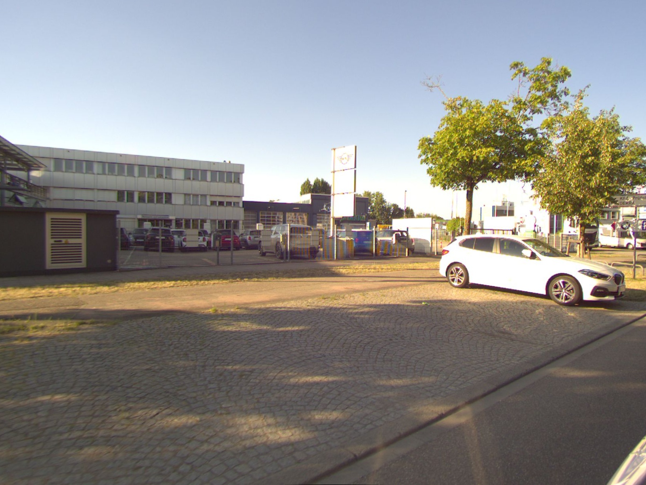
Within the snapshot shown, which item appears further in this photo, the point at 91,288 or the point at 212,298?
the point at 91,288

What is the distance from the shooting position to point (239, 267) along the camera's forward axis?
44.3 ft

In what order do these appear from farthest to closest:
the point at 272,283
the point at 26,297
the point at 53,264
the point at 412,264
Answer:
the point at 412,264
the point at 53,264
the point at 272,283
the point at 26,297

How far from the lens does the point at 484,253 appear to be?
33.1 ft

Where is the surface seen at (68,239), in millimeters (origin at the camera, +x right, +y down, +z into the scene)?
(-7271, -84, 11679)

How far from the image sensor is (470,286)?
10486 mm

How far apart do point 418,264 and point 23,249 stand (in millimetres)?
13248

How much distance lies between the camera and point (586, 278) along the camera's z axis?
27.4 feet

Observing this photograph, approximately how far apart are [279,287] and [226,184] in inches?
2199

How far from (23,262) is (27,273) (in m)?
0.31

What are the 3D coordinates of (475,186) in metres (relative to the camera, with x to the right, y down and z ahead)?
(7.32, -2.57, 19.01)

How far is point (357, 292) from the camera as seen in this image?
925cm

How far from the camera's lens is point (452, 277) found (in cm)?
1079

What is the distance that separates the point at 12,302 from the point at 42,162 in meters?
56.9

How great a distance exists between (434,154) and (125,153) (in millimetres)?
50985

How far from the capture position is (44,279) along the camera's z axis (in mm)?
10279

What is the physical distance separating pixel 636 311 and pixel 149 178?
198ft

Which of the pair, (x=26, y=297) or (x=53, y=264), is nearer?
(x=26, y=297)

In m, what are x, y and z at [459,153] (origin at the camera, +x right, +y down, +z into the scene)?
(5.80, -3.63, 16.80)

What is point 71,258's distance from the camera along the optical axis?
11.8 m

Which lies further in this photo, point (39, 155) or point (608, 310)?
point (39, 155)

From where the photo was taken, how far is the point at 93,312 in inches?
261

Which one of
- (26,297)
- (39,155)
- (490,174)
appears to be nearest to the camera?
(26,297)
